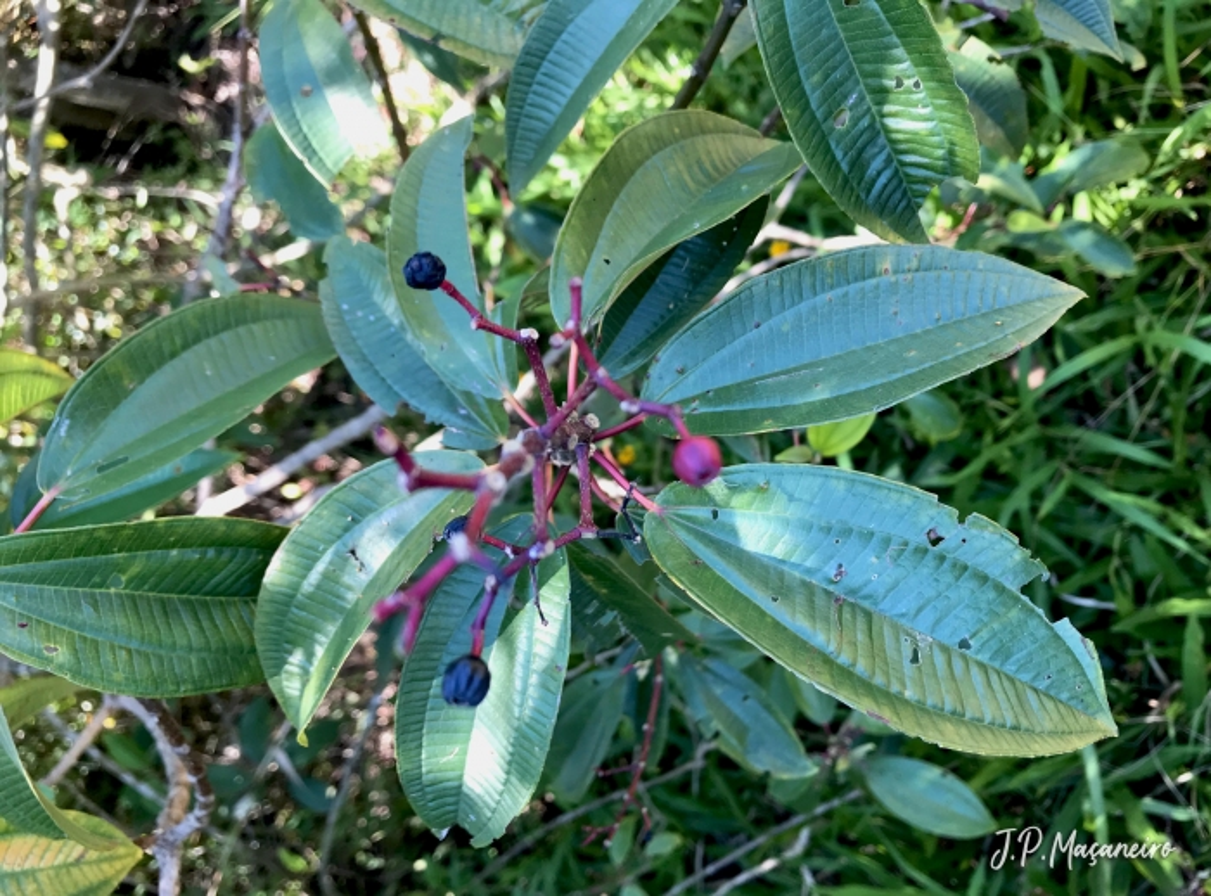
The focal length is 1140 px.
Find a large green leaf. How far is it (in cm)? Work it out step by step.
Position in the image: (884, 606)
Opposite edges: (663, 492), (1116, 730)
Span in the image = √((1116 - 663)² + (730 - 492)²) = 512 px
True span ≈ 8.6 cm
Distance from the camera = focal length · true span / span in the image = 1140 · 8.6 / 512 = 19.1 cm
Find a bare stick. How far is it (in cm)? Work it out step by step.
Position in the image: (383, 83)
Opposite edges: (358, 11), (407, 160)
Span in the image = √((407 - 358)² + (160 - 11)²) = 157 px
True span ≈ 4.1 cm
Distance from the camera = focal length · true span / span in the image = 1140 · 4.1 / 157 = 29.8 cm
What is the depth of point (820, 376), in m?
0.207
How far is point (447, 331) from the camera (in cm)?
23.4
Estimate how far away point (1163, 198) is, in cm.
37.9
